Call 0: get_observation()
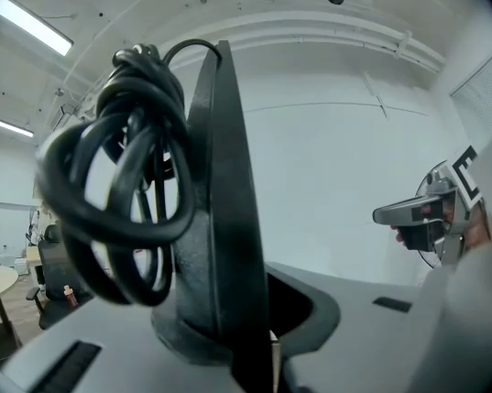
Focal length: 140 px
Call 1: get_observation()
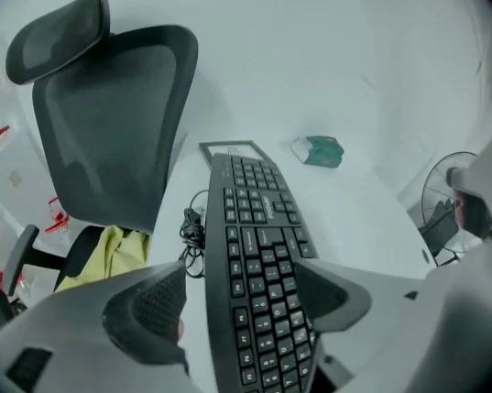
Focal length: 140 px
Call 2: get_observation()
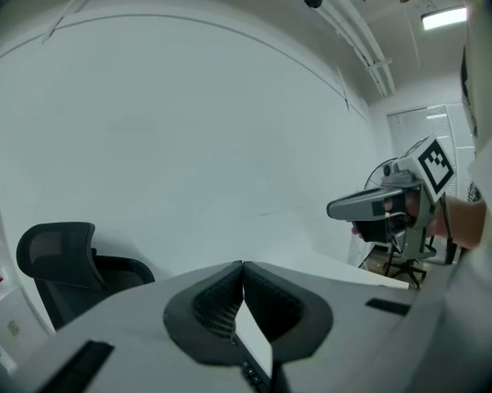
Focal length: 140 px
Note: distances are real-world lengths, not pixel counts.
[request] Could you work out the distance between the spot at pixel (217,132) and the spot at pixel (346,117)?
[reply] My estimate is 1445 mm.
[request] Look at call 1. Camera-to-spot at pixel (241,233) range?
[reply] About 167 mm.
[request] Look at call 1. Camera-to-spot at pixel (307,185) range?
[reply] It's 331 mm away.
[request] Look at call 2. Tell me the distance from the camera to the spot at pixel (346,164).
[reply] It's 1108 mm away.
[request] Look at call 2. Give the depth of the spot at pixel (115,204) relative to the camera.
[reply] Estimated at 367 mm.
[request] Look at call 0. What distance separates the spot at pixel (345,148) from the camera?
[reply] Estimated at 966 mm.
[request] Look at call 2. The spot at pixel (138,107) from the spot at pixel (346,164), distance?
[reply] Around 1527 mm, point to point.
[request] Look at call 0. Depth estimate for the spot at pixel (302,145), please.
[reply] Looks like 1045 mm.
